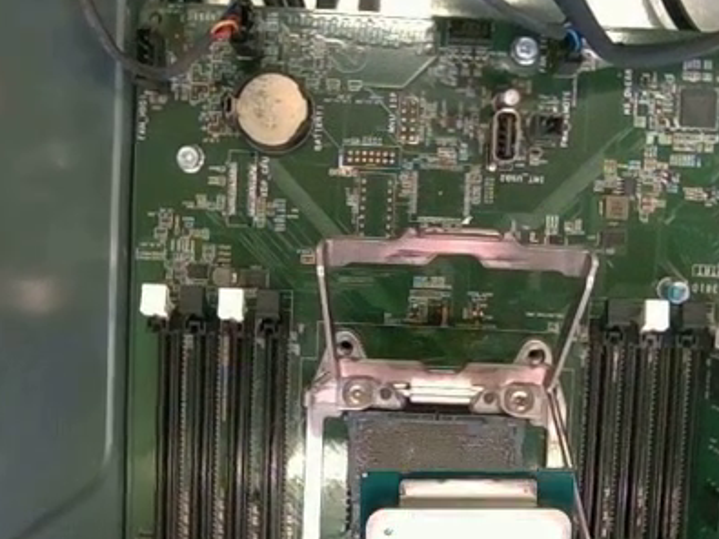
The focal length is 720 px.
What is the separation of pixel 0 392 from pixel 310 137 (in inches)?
4.13

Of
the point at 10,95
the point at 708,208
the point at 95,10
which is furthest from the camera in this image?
the point at 708,208

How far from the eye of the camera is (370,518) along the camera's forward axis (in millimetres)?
140

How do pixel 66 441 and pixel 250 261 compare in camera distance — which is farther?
pixel 250 261

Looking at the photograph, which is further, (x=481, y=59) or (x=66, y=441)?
(x=481, y=59)

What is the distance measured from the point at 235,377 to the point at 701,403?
0.136 metres

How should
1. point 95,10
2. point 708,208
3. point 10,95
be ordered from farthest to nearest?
point 708,208 → point 95,10 → point 10,95

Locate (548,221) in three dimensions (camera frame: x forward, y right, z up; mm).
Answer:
(209, 56, 14)

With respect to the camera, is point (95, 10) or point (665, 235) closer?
point (95, 10)

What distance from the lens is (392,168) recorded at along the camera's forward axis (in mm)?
212

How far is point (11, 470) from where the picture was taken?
0.532 ft

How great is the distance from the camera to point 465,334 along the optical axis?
0.211 metres

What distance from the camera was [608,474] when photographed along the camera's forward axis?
0.680 ft

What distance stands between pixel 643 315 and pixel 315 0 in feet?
0.448

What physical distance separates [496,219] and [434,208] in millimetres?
18

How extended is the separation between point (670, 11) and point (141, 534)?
223 millimetres

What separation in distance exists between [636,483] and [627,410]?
0.023 meters

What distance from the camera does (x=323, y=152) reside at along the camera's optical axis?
21.3cm

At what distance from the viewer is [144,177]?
217 millimetres

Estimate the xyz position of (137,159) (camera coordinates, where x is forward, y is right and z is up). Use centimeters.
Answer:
(21.7, -6.4, 3.2)

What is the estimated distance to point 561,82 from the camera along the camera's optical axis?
208 mm

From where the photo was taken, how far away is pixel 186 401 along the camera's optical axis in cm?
21.5

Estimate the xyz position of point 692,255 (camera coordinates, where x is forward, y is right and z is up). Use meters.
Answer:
(0.206, 0.099, 0.004)
